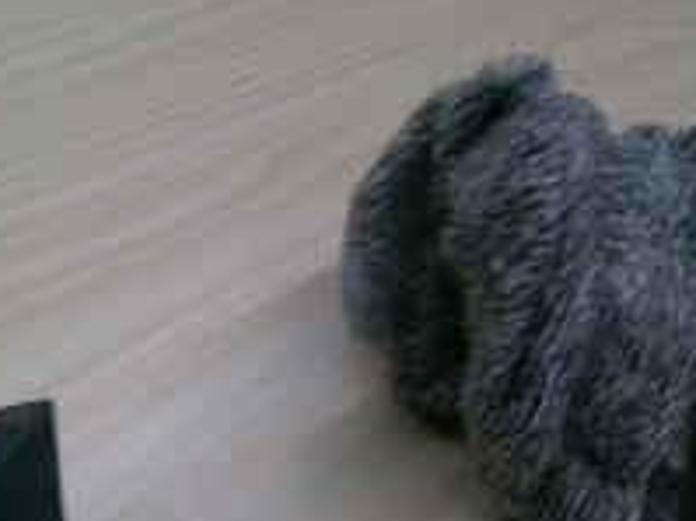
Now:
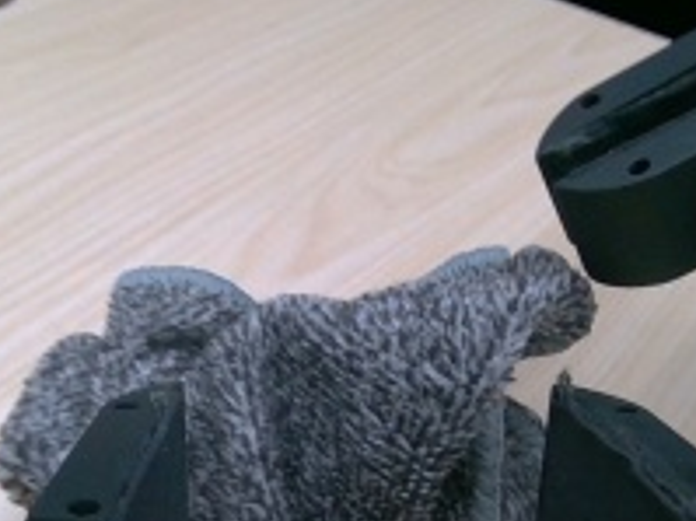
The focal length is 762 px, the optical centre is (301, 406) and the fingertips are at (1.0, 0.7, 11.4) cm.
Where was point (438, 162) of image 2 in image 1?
[600, 66]
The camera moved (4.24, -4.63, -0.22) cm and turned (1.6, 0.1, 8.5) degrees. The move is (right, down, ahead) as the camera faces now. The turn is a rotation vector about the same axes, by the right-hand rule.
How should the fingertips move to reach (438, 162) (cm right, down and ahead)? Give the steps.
Match in image 1: (600, 66)
Lens distortion: small
With the camera's turn undone = (600, 66) rotated by (-1.6, -0.1, -8.5) degrees = (543, 52)
Shift in y = 52 − 162 = -110 px
Pixels from centre = 52 − 406 = -354 px
Depth = (focal length × move down − pixels from centre × move ahead) / shift = (762 × (-4.63) − (-354) × (-0.22)) / (-110) = (-3528.06 − 77.88) / (-110) = -3605.94 / (-110) = 32.8 cm
Right of the camera = (x − centre x) × depth / focal length = (438 − 301) × 32.8 / 762 = 5.9 cm
Down from the camera = (y − centre y) × depth / focal length = (162 − 406) × 32.8 / 762 = -10.5 cm
From the fingertips = (right, down, depth) − fingertips = (5.9, -10.5, 32.8) − (1.0, 0.7, 11.4) = (4.9, -11.2, 21.4) cm
Between the fingers? no
